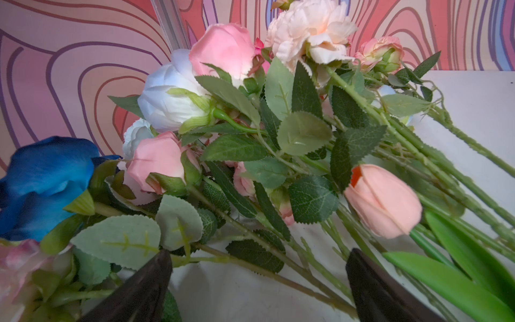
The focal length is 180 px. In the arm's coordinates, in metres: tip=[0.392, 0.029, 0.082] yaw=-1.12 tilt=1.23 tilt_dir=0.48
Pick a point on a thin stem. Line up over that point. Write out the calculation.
Thin stem: at (275, 276)
Going straight down, the gripper lands at: (263, 291)
Gap right in the image ≈ 0.010 m
Gap up in the image ≈ 0.007 m
Image right, in the arm's axes = (cos(yaw), sin(yaw)) = (cos(-1.12), sin(-1.12)) = (0.436, -0.900)
Image up, in the arm's axes = (-sin(yaw), cos(yaw)) = (0.900, 0.436)
Move = gap right * image right + gap up * image up = 0.010 * (0.436, -0.900) + 0.007 * (0.900, 0.436) = (0.011, -0.006) m
Goal = tip + move = (0.392, 0.029) + (0.011, -0.006) = (0.403, 0.023) m
Length of the move = sqrt(0.011^2 + (-0.006)^2) = 0.013 m
Lined up already (within 0.02 m)? 0.013 < 0.02, so yes
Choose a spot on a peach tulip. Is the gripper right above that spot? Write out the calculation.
Peach tulip: at (384, 200)
Going straight down, the gripper lands at: (263, 291)
Gap right in the image ≈ 0.073 m
Gap up in the image ≈ 0.025 m
Image right, in the arm's axes = (cos(yaw), sin(yaw)) = (cos(-1.12), sin(-1.12)) = (0.436, -0.900)
Image up, in the arm's axes = (-sin(yaw), cos(yaw)) = (0.900, 0.436)
Move = gap right * image right + gap up * image up = 0.073 * (0.436, -0.900) + 0.025 * (0.900, 0.436) = (0.054, -0.055) m
Goal = tip + move = (0.392, 0.029) + (0.054, -0.055) = (0.446, -0.026) m
Length of the move = sqrt(0.054^2 + (-0.055)^2) = 0.077 m
Lined up (within 0.02 m)? 0.077 >= 0.02, so no
